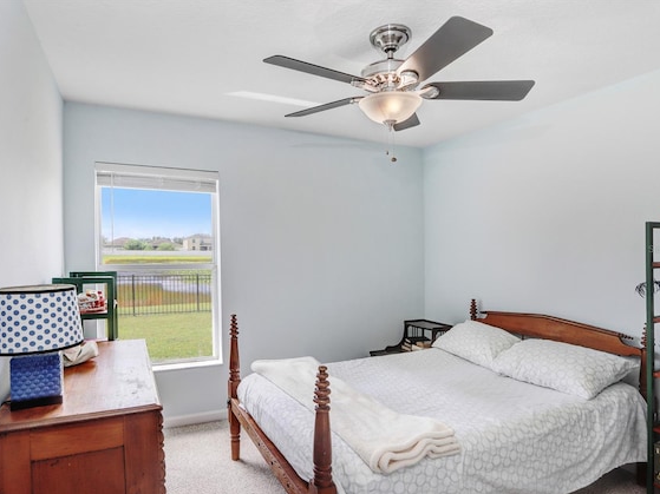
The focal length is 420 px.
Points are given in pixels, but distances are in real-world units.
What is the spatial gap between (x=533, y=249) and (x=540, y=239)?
0.31ft

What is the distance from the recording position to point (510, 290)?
3.68 meters

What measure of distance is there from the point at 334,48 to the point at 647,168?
2.15 metres

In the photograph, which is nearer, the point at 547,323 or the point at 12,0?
the point at 12,0

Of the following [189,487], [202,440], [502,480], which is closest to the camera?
[502,480]

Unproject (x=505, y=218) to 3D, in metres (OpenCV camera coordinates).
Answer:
(1.52, -0.24, 3.72)

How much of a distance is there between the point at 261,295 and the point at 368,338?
1.23 meters

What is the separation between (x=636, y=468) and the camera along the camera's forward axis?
107 inches

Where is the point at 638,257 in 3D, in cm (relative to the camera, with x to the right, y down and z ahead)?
(200, 7, 283)

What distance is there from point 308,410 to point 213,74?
6.87ft

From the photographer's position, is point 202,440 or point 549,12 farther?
point 202,440

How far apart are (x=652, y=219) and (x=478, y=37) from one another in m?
1.97

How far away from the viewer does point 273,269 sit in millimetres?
3801

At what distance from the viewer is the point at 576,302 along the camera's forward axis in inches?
125

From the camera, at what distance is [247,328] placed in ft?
12.1

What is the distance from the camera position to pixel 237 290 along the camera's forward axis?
144 inches

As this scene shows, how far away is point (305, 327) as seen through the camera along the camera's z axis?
394cm

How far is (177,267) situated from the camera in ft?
11.6

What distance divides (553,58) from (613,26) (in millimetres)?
348

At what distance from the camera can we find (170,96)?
117 inches

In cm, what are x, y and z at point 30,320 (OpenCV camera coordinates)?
(-89, 22, 121)

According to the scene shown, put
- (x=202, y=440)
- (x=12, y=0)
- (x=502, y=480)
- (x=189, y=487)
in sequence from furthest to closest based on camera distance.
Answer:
(x=202, y=440), (x=189, y=487), (x=502, y=480), (x=12, y=0)

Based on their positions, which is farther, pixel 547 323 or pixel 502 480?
pixel 547 323
